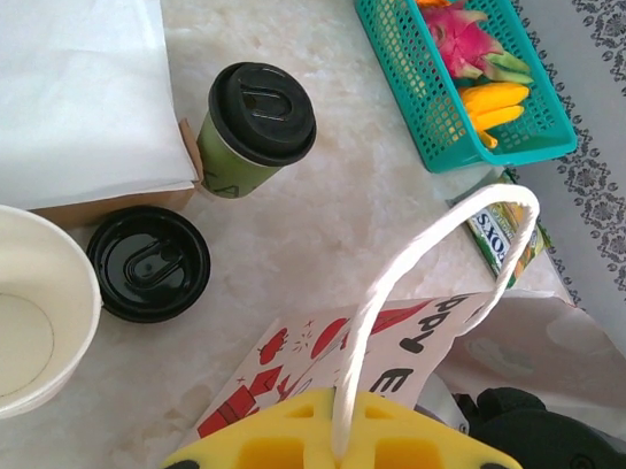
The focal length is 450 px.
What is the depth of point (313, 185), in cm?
50.1
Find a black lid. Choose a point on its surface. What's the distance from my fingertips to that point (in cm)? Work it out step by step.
Where the fingertips would meet: at (339, 413), depth ≈ 9.4 cm
Black lid: at (151, 256), depth ≈ 36.0 cm
Forward = object depth - fingertip depth = 36.0 - 9.4 = 26.6 cm
Right of the fingertips ≈ -14.8 cm
Down from the fingertips ≈ -2.8 cm
Distance = √(forward² + right² + down²) = √(26.6² + (-14.8)² + (-2.8)²) = 30.6 cm
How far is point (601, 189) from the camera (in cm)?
71.0
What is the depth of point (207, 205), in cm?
42.4
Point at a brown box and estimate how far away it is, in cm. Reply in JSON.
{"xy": [84, 213], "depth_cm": 32.6}
